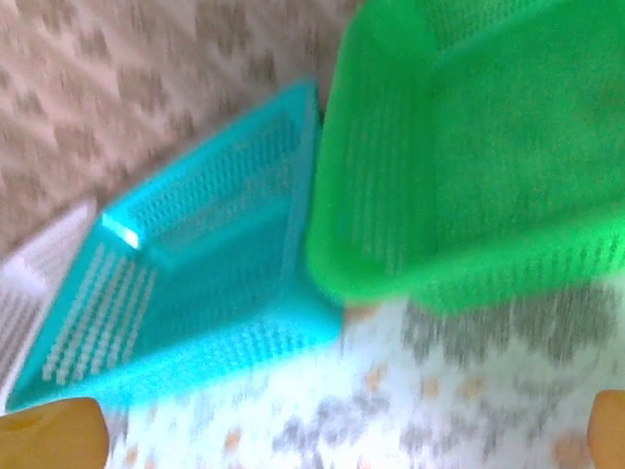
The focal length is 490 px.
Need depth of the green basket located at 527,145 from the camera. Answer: In camera coordinates, the green basket located at 527,145 has a depth of 37.3 centimetres.
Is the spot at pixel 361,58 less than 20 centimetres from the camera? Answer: no
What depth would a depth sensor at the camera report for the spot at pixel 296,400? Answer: Looking through the camera, the spot at pixel 296,400 is about 38.6 centimetres away.
